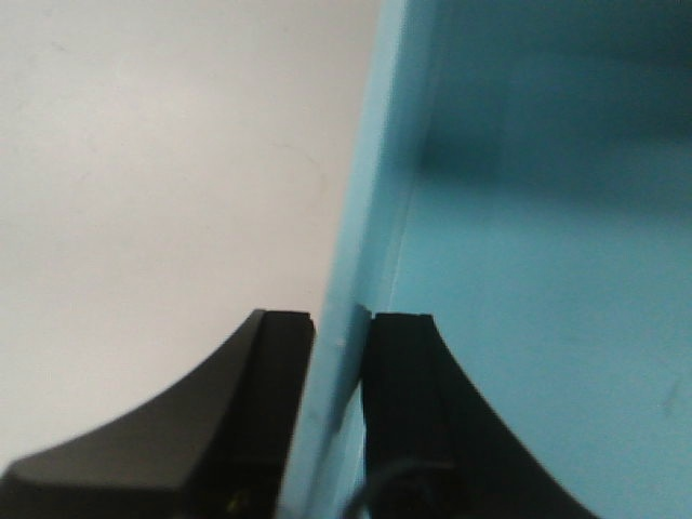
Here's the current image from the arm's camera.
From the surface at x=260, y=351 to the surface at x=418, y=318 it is 0.034 m.
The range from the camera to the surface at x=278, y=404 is 0.083 m.
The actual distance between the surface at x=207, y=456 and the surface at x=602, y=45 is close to 0.207 m.
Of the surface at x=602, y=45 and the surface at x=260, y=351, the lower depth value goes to the surface at x=260, y=351.
